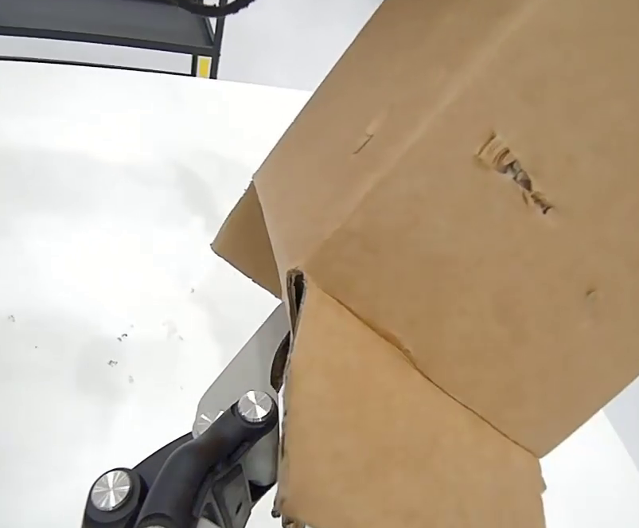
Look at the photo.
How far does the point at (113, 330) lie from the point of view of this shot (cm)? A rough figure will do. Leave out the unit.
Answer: 28
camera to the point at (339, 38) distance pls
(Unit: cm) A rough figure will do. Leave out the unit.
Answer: 243
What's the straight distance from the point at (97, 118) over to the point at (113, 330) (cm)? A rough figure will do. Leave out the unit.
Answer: 25
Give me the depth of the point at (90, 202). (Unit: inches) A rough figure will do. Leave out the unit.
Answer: 13
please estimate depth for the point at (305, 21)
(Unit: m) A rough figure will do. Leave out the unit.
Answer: 2.44
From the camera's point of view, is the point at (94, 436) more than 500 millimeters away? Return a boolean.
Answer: False
